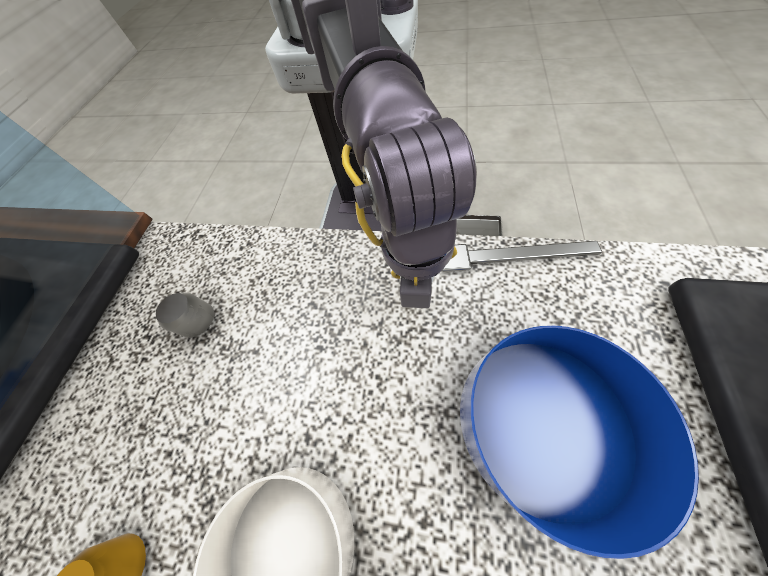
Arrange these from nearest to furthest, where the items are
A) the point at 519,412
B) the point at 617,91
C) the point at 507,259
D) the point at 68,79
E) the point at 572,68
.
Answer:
the point at 519,412 → the point at 507,259 → the point at 617,91 → the point at 572,68 → the point at 68,79

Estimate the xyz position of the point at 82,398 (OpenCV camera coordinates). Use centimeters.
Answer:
(-41.2, 15.1, 36.8)

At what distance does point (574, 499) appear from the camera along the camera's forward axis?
0.874 feet

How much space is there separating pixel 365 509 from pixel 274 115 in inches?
105.90

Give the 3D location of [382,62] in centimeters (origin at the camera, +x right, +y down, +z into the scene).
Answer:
(-0.1, -17.1, 20.5)

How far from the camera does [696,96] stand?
1808 mm

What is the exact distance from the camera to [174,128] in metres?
2.280

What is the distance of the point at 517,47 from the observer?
229.8cm

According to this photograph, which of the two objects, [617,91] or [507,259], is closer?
[507,259]

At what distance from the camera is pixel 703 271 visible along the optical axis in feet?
1.177

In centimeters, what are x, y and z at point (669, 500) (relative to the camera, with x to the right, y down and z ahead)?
(23.7, 17.6, 22.4)

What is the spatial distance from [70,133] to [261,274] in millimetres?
3558

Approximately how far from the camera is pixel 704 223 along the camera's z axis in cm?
138.4

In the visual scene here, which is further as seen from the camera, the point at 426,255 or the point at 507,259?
the point at 507,259

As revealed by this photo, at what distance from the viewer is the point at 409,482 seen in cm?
28.9

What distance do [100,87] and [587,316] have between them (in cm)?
447.9

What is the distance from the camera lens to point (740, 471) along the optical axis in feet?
0.839

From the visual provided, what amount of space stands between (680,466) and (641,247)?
0.933 ft

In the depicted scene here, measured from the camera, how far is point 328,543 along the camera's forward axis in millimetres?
270

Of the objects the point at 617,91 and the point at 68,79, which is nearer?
the point at 617,91

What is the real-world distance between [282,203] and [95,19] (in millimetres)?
3181

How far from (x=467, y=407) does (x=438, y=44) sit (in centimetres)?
322.7

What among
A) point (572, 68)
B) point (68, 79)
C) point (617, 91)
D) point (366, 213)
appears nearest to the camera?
point (366, 213)
